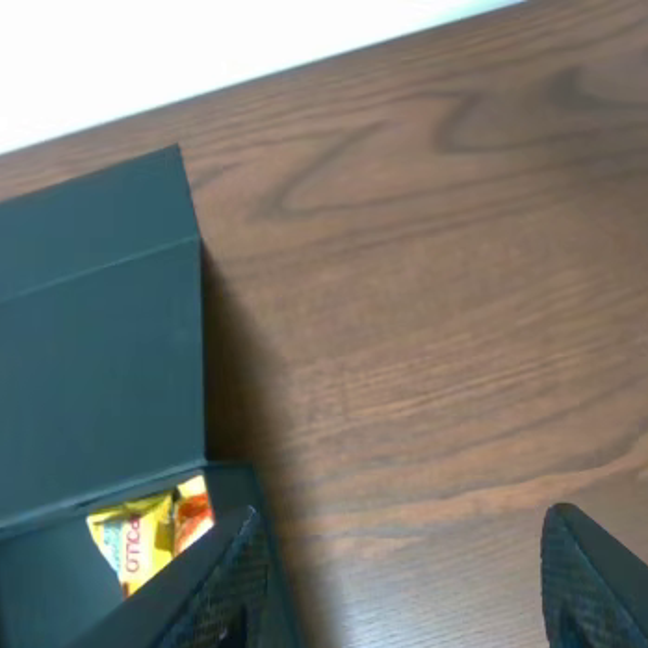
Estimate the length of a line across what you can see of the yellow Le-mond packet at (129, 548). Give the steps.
Actual size ≈ 4.2 cm
Edges: (104, 556), (174, 536)
Apparent size = √((174 - 104)² + (556 - 536)²) = 73 px
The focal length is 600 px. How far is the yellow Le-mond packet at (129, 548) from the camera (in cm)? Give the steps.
Distance from the camera = focal length × actual size / apparent size = 600 × 4.2 / 73 = 34.5 cm
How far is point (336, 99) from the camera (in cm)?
44.8
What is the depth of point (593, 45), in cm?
44.1
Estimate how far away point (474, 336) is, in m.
0.405
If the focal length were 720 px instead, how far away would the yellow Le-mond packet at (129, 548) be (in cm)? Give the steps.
Distance from the camera = focal length × actual size / apparent size = 720 × 4.2 / 73 = 41.4 cm
